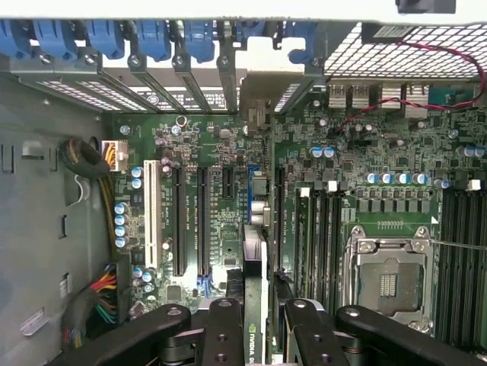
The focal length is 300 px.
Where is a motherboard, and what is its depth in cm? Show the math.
Position in the image: (347, 194)
Opposite edges: (115, 199), (462, 222)
Size in the image = √((462 − 115)² + (222 − 199)²) = 348 px
Physical size ≈ 28.9 cm
Depth = focal length × physical size ÷ size in the image = 300 × 28.9 ÷ 348 = 24.9 cm
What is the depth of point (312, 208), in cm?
24.7
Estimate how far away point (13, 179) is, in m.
0.148
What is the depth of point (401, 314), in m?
0.252
